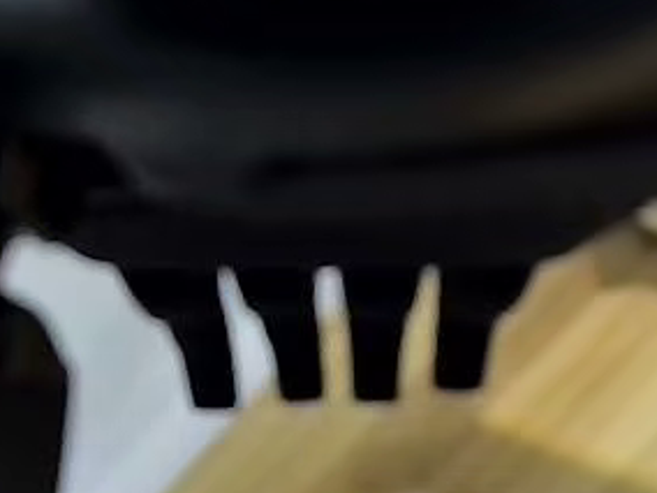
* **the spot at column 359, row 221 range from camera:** 7 centimetres
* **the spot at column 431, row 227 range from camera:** 7 centimetres
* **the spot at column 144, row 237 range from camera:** 8 centimetres
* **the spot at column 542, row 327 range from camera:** 27 centimetres
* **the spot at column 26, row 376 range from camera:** 8 centimetres
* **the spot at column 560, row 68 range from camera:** 5 centimetres
